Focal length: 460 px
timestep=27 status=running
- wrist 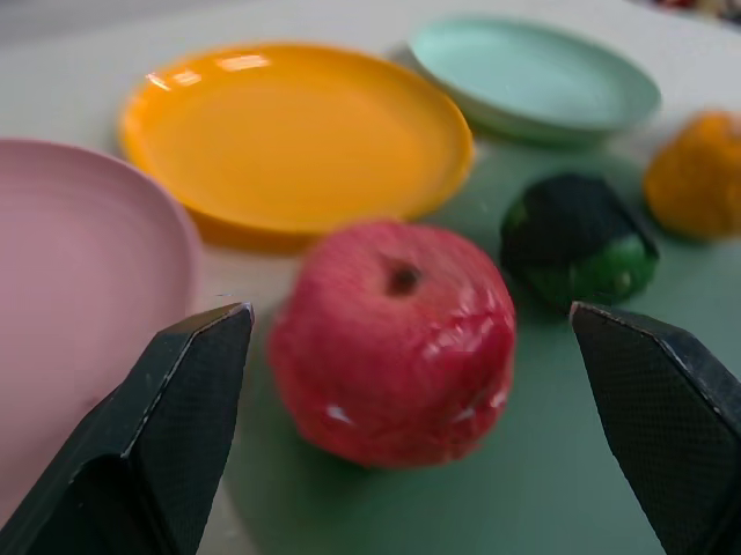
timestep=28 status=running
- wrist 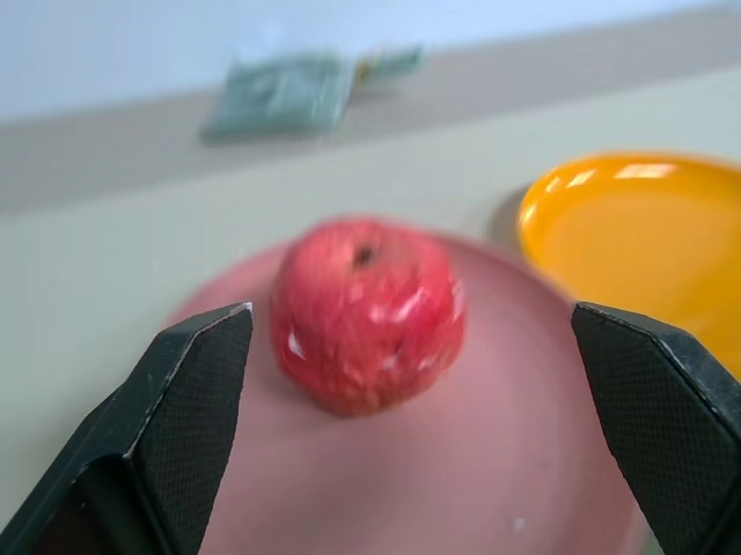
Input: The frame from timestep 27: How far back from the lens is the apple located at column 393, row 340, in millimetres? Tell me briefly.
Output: 111mm.
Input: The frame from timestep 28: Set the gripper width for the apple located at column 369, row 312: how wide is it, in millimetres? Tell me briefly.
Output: I'd put it at 77mm.
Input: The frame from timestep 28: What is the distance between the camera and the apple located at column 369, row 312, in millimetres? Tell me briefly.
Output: Its depth is about 165mm.
